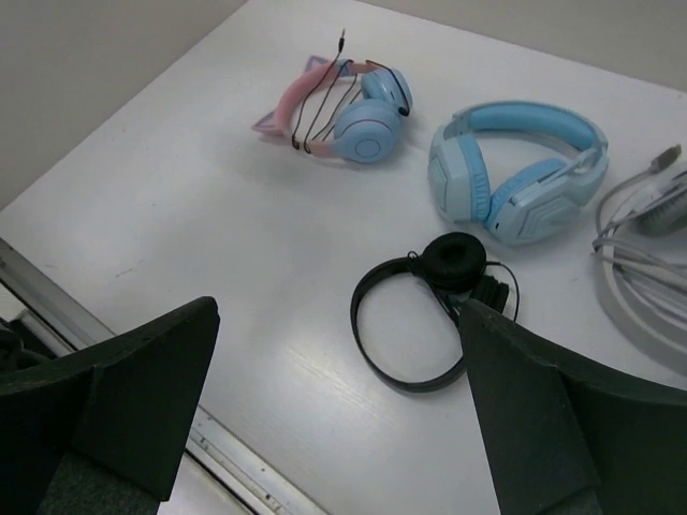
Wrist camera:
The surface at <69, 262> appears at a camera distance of 56.8 centimetres.
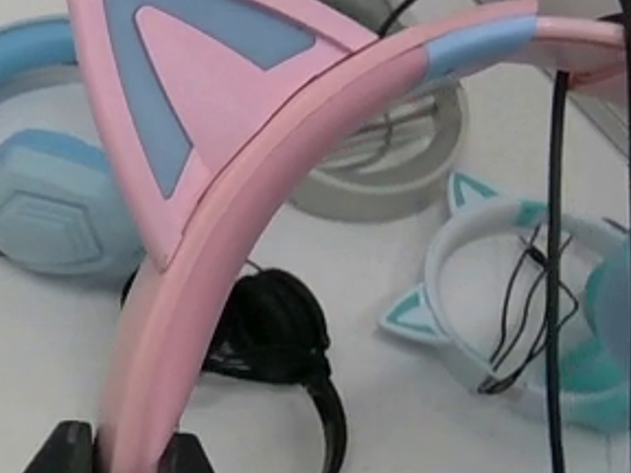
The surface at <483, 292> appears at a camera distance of 67.3 centimetres.
